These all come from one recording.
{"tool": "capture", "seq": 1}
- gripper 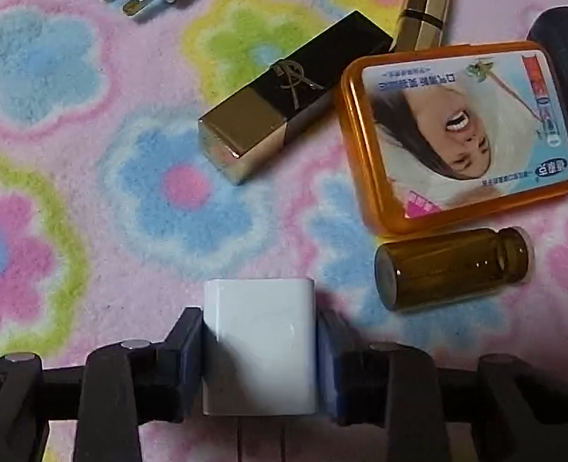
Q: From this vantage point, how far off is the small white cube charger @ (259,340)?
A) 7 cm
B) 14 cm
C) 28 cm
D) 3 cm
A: B
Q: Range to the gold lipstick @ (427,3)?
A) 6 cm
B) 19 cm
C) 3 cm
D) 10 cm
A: B
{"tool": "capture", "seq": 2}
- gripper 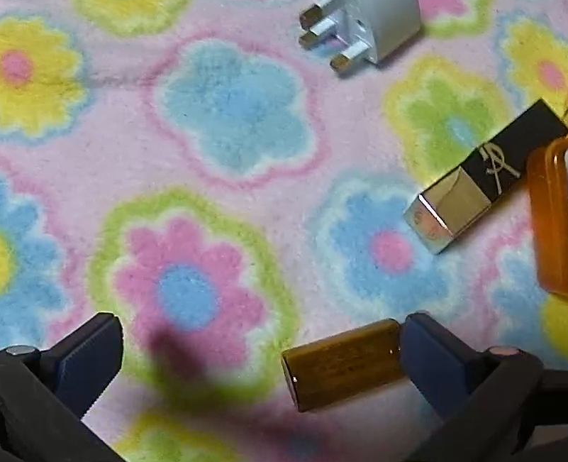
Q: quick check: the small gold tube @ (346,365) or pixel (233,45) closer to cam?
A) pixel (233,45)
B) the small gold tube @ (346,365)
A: B
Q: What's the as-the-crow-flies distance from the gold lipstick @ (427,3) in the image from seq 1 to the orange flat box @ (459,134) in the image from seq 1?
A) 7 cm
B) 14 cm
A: A
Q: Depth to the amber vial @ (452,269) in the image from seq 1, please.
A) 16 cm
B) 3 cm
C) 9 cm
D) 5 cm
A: A
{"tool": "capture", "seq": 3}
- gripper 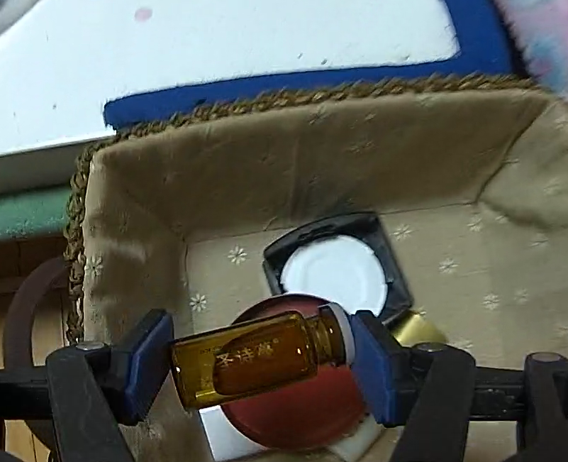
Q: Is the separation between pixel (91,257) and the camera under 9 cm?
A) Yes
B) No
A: B
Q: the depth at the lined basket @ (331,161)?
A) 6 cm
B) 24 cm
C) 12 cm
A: B
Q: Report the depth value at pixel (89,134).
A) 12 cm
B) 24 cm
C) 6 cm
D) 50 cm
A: B
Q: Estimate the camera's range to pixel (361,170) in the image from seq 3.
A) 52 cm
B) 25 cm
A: B
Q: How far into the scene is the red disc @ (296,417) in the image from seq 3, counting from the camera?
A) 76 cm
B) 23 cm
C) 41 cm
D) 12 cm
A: B
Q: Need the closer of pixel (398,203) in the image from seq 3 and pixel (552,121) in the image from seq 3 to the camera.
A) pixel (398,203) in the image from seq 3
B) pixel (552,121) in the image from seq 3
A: B
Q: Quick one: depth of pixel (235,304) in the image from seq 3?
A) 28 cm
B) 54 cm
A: A
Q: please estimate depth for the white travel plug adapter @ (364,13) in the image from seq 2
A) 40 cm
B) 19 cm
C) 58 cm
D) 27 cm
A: B
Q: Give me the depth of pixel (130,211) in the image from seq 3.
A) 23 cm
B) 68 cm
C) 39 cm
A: A
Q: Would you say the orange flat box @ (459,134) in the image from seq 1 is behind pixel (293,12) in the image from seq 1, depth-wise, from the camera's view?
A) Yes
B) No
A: B
